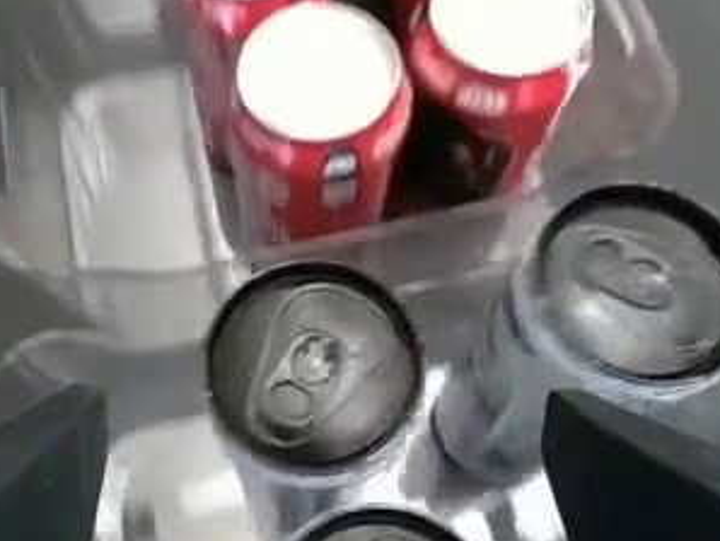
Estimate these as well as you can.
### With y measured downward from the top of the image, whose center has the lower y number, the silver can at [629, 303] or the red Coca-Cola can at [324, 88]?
the red Coca-Cola can

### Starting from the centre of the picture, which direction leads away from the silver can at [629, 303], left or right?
left

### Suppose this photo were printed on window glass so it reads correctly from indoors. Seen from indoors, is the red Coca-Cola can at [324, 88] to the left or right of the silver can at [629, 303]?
left

